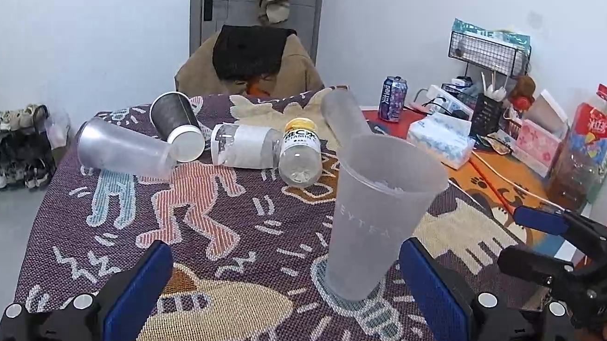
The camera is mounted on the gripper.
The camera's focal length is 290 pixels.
> Please identify which of the cup at x=339, y=106 and the bottle at x=301, y=167 is nearest the camera.
the bottle
> 10 cm wide hole, the bottle at x=301, y=167 pass or not
Yes or no?
yes
> What's the depth to the frosted tumbler at x=107, y=146 in centimeters?
approx. 36.9 cm
